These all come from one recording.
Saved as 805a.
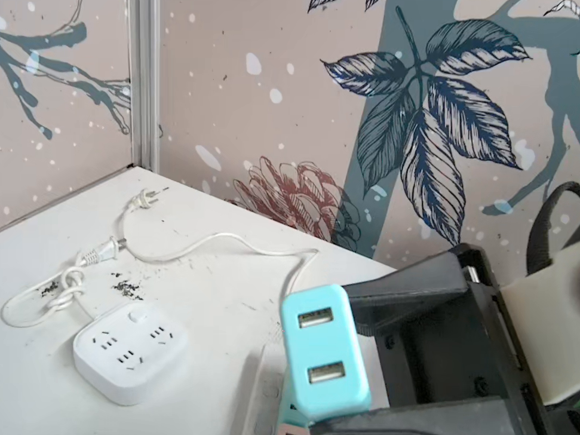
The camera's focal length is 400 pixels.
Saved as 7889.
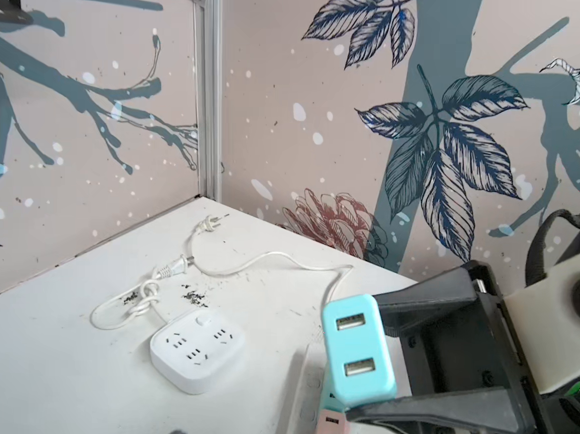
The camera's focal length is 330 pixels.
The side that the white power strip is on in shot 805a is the left.
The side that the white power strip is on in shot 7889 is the left.
